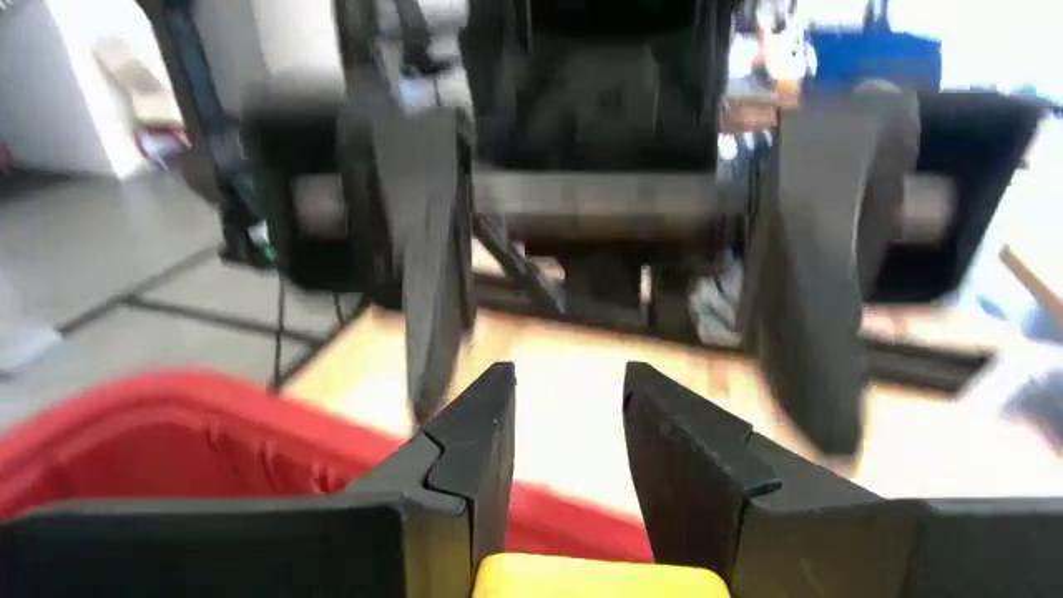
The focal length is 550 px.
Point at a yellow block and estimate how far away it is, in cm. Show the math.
Location: (519, 575)
Opposite edges: (477, 575), (716, 575)
Size in pixels = 716 − 477 = 239 px
True size ≈ 2.7 cm
Distance = focal length × true size ÷ size in pixels = 550 × 2.7 ÷ 239 = 6.2 cm
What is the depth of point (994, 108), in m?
0.123
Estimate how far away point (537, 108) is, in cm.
15.2
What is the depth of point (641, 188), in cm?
14.8
